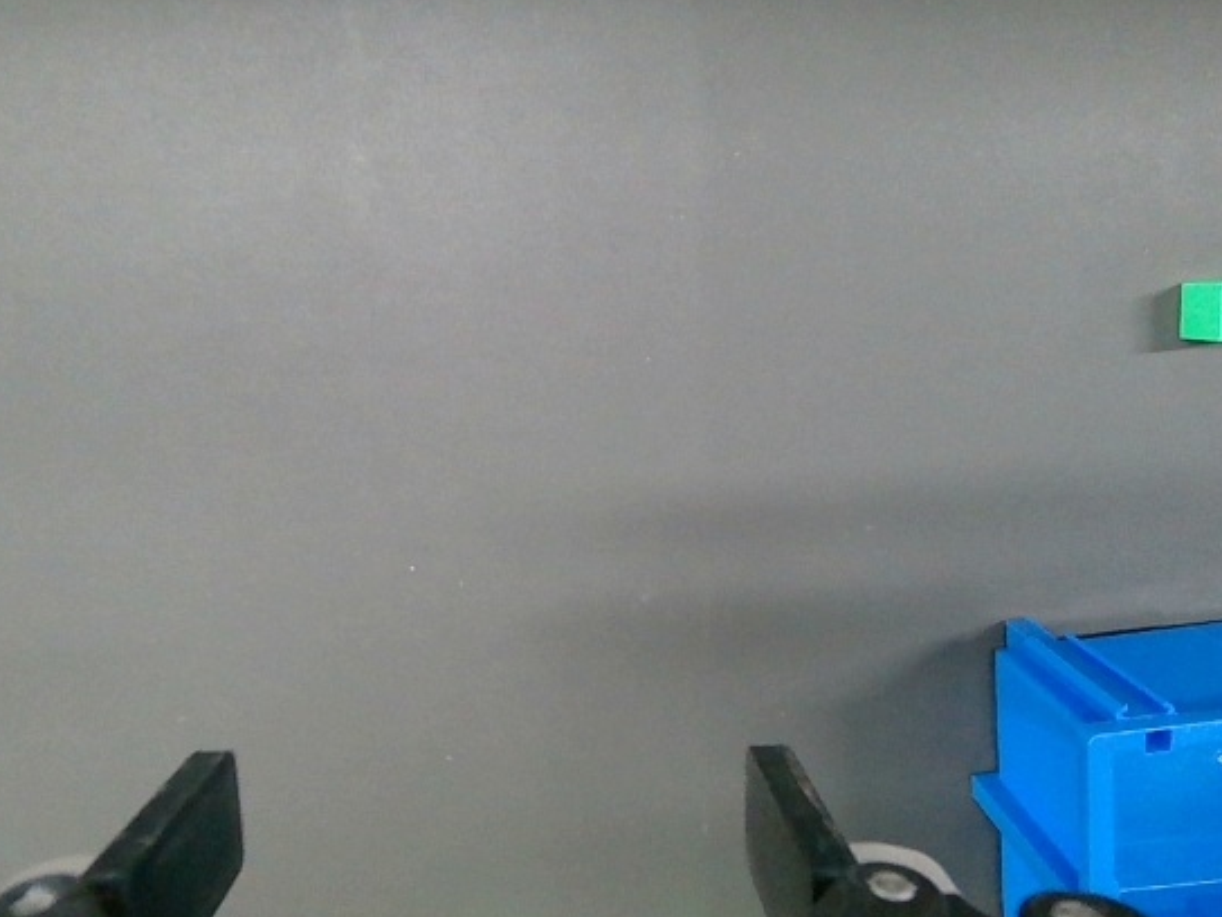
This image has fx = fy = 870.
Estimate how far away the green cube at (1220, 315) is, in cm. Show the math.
Actual size ~ 3.5 cm
Endpoints: (1220, 282), (1220, 340)
Size in the image = 340 - 282 = 58 px
Depth = focal length * actual size / size in the image = 870 * 3.5 / 58 = 52.5 cm
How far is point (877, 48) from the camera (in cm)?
51.8
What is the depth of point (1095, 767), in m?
0.46
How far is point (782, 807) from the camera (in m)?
0.13
